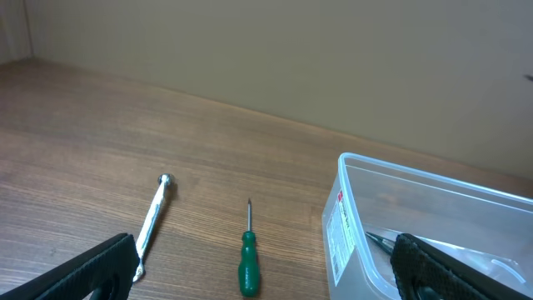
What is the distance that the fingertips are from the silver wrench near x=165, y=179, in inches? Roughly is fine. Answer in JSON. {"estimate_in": 11}
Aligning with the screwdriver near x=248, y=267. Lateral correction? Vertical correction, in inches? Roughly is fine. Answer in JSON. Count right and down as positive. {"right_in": -1, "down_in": 6}
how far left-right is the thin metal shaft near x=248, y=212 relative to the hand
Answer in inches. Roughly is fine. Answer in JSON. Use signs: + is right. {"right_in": -1}
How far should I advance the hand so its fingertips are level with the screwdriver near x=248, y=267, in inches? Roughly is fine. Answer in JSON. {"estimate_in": 5}
